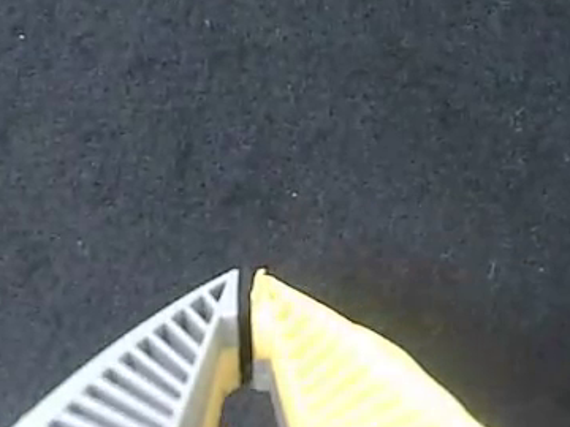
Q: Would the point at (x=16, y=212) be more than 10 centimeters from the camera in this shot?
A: yes
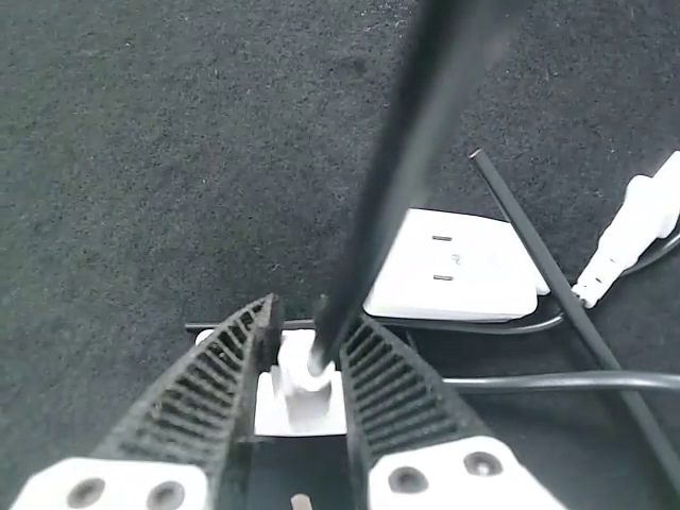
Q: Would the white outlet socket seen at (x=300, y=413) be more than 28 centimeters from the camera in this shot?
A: no
